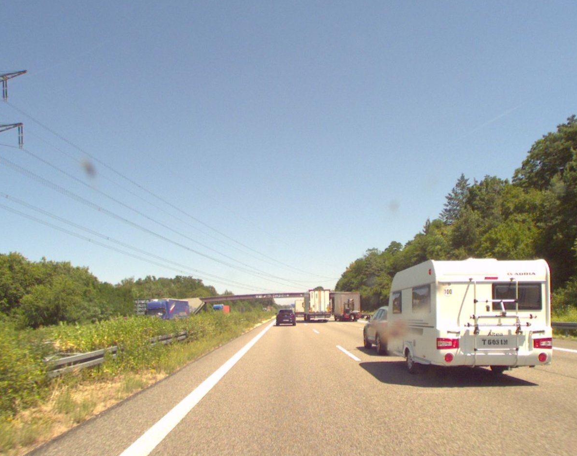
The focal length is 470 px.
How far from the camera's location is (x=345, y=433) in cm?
552

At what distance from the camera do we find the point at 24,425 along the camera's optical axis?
5.35m

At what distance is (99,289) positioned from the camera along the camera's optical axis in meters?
77.0

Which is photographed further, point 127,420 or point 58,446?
point 127,420

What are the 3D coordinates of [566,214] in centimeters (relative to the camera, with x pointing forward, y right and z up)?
(3424, 1953, 77)

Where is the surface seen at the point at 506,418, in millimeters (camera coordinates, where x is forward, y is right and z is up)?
(6155, 2972, -2558)

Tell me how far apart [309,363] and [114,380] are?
531 centimetres

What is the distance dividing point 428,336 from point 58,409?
6975 millimetres

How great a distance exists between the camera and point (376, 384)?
912 centimetres

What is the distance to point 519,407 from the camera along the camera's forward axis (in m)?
6.84

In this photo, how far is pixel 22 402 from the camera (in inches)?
250

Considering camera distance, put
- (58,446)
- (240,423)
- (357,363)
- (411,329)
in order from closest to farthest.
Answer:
(58,446) → (240,423) → (411,329) → (357,363)

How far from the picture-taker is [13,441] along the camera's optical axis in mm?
4982

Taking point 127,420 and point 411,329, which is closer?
point 127,420

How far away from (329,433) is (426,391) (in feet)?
11.4

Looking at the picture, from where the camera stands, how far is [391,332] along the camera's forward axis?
46.1ft

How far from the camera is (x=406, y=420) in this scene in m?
6.11

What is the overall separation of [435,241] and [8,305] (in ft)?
213

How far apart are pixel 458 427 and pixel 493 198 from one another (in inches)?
2040

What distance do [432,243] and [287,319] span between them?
116 ft

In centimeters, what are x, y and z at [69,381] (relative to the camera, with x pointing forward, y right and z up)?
(785, -386, -265)

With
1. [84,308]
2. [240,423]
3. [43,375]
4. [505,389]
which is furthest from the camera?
[84,308]

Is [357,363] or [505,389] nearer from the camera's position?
[505,389]
